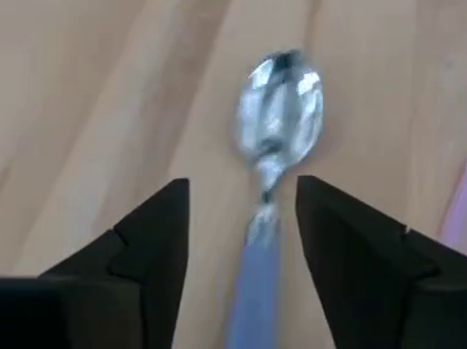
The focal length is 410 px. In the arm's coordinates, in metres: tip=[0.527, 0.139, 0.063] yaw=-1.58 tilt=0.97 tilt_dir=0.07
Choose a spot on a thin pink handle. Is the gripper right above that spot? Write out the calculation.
Thin pink handle: pixel (466, 196)
Where the gripper would land: (244, 250)
Error right in the image ≈ 0.083 m
Error up in the image ≈ 0.017 m
Image right, in the arm's axes = (cos(yaw), sin(yaw)) = (cos(-1.58), sin(-1.58)) = (-0.009, -1.000)
Image up, in the arm's axes = (-sin(yaw), cos(yaw)) = (1.000, -0.009)
Move = error right * image right + error up * image up = 0.083 * (-0.009, -1.000) + 0.017 * (1.000, -0.009) = (0.016, -0.083) m
Goal = tip + move = (0.527, 0.139) + (0.016, -0.083) = (0.543, 0.056) m
Length of the move = sqrt(0.016^2 + (-0.083)^2) = 0.085 m
Lined up (within 0.02 m)? 0.085 >= 0.02, so no
